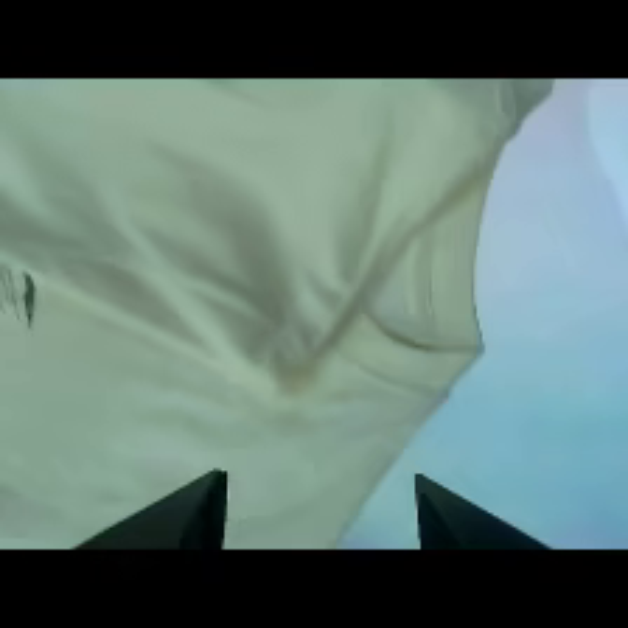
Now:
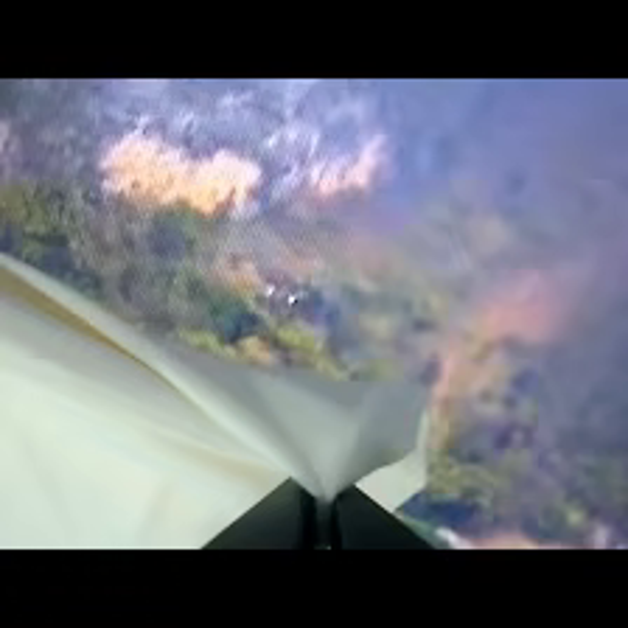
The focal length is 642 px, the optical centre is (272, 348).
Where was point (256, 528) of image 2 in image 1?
on the gripper
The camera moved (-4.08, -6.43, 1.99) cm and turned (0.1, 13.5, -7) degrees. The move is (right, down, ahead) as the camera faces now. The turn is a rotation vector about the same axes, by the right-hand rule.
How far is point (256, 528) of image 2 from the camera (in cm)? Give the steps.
Match in image 1: it moves with the camera, so can't triangulate
Depth by eye ~ 12.4 cm
